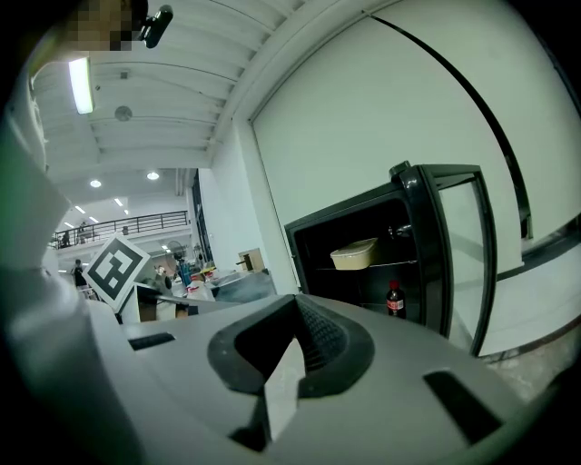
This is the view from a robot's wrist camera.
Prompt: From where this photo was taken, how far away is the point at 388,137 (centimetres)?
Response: Roughly 62 cm.

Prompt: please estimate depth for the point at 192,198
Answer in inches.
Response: The point at 192,198 sits about 184 in away.

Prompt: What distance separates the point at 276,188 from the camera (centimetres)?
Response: Close to 135 cm.

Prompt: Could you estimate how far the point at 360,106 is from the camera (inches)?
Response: Around 27 in.

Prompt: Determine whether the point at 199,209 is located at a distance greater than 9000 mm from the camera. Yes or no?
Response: no

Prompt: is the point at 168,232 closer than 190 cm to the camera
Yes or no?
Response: no

